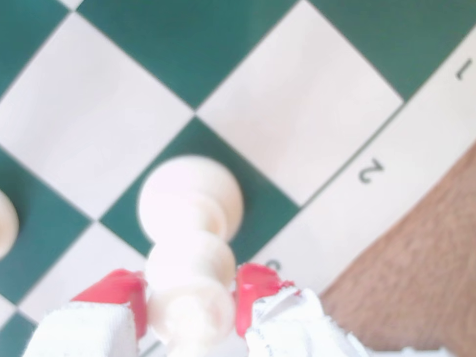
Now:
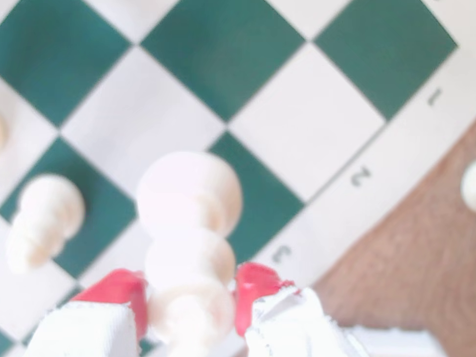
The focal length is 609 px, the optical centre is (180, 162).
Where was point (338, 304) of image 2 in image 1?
[342, 324]
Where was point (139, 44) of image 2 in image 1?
[77, 10]
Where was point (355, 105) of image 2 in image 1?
[364, 80]
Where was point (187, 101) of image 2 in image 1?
[143, 81]
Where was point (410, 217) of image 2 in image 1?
[431, 219]
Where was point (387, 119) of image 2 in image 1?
[406, 98]
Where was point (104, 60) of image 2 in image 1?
[34, 34]
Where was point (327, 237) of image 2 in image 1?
[329, 247]
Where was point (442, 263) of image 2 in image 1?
[467, 271]
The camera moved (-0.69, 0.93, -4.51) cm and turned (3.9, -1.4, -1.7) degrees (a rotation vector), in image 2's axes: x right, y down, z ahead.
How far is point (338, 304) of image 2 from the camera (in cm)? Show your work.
Match in image 1: (342, 324)
Lens distortion: too large to triangulate
Depth by eye ≈ 20.9 cm
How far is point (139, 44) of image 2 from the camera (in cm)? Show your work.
Match in image 1: (77, 10)
Lens distortion: too large to triangulate
Depth by eye ≈ 18.2 cm
